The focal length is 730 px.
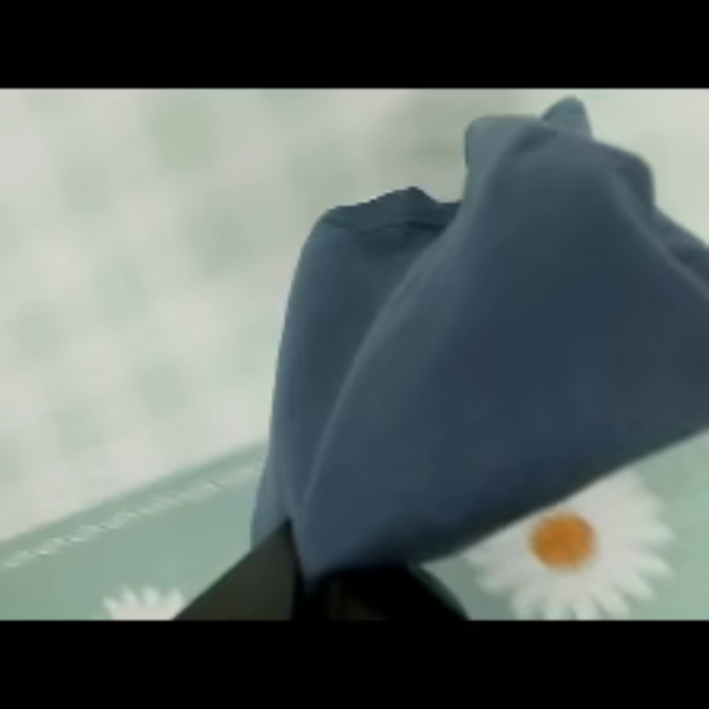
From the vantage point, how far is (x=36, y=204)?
54.0cm

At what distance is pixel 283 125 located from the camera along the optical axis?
478mm

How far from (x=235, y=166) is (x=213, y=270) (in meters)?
0.07

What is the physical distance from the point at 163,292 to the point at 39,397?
0.453 ft

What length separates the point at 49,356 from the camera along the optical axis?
56.1 centimetres

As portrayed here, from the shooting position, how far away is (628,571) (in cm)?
46.3

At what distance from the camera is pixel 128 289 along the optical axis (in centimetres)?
53.2

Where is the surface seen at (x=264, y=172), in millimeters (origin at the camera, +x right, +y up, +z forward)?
(-29, 149, 487)

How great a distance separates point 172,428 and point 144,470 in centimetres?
4.2

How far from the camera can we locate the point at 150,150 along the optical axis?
1.668ft

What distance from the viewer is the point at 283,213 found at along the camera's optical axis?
0.49m

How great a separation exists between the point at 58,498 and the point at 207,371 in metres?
0.17

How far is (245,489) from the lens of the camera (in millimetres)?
532

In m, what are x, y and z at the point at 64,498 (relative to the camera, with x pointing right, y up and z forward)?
(-0.194, -0.084, 0.580)

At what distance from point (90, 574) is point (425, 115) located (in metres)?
0.43

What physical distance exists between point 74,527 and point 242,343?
21.2 cm

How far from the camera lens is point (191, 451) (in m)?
0.54

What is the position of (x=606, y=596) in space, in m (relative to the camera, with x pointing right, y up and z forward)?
(0.193, -0.131, 0.470)
